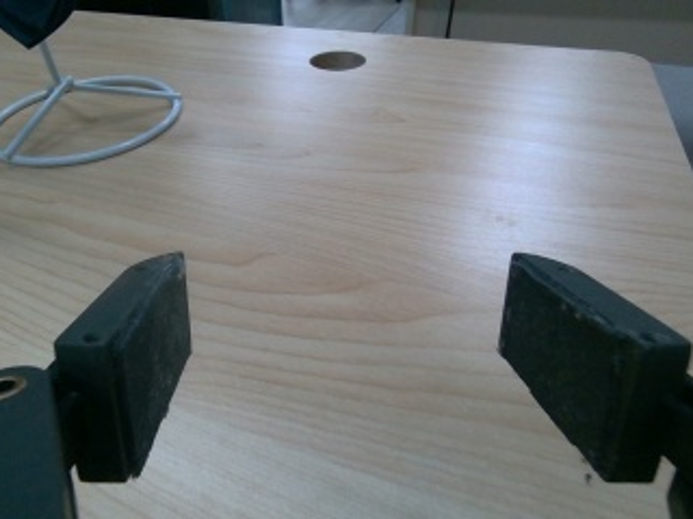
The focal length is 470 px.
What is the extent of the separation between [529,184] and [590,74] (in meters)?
0.178

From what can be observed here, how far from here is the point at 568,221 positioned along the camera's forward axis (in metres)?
0.245

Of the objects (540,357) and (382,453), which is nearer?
(540,357)

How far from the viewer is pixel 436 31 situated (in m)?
1.405

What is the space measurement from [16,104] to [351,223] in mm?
290

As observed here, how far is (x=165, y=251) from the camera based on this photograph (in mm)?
222

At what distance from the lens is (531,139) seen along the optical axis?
0.306 meters

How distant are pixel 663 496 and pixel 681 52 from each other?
1510 mm

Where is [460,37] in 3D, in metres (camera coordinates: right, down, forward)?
(0.327, -0.647, 1.395)

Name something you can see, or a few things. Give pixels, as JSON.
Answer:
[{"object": "cloth", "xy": [24, 20]}]

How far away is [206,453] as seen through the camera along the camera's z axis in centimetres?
15.0

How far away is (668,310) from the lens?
20.3 cm

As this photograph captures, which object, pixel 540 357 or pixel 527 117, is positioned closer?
pixel 540 357

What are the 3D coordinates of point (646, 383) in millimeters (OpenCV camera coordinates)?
(43, 18, 71)

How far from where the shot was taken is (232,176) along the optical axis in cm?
27.3

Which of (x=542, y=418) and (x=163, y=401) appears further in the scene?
(x=542, y=418)

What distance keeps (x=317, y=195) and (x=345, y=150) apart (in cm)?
5.1

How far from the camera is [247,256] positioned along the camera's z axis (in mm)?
221
